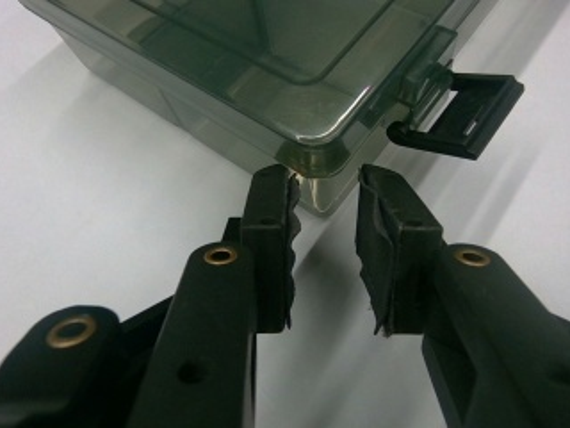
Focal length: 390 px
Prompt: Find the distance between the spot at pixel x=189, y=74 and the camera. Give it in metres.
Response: 0.102

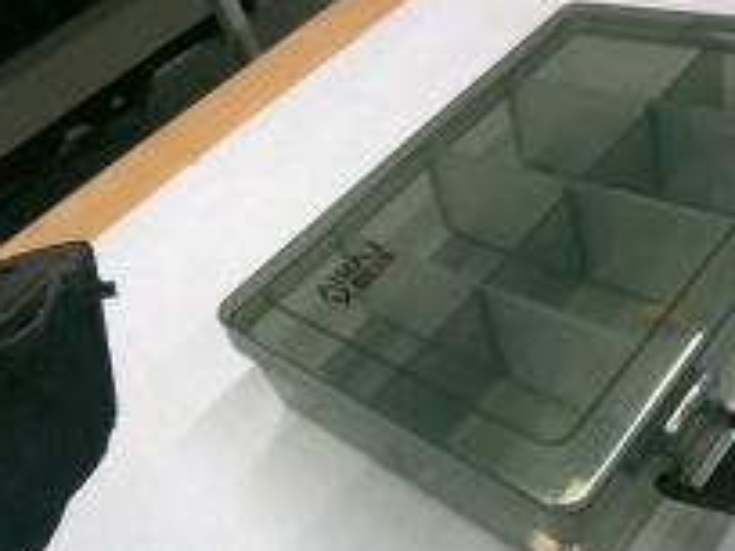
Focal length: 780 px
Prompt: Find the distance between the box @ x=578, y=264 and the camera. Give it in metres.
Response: 0.254

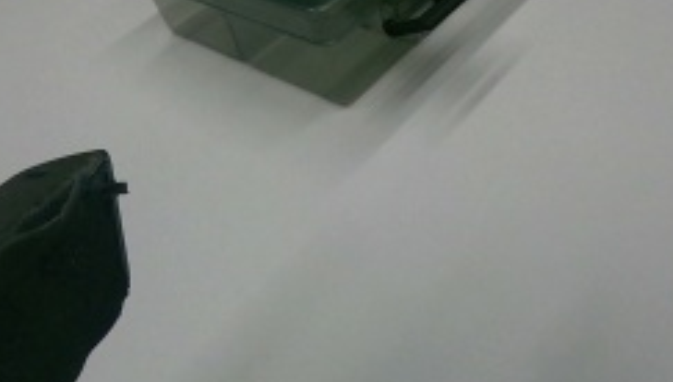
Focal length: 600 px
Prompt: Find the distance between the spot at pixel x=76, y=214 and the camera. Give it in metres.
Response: 0.080

